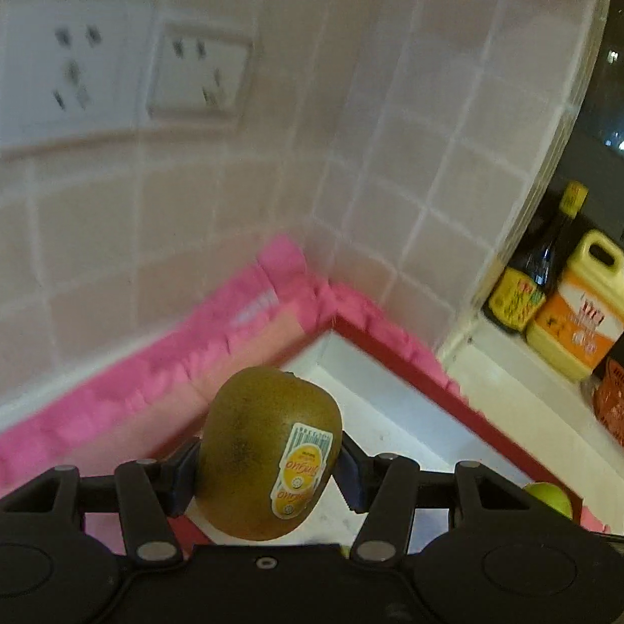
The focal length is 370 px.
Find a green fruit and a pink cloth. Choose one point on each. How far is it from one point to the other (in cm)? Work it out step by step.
Green fruit: at (270, 444), depth: about 10.3 cm
Pink cloth: at (215, 341), depth: about 34.9 cm
Difference across the image: about 5.9 cm
Depth difference = 34.9 - 10.3 = 24.6 cm
Total distance = sqrt(difference across the image^2 + depth difference^2) = sqrt(5.9^2 + 24.6^2) = 25.3 cm
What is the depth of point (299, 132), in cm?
29.6
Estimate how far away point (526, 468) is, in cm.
25.7
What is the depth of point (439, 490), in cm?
8.9
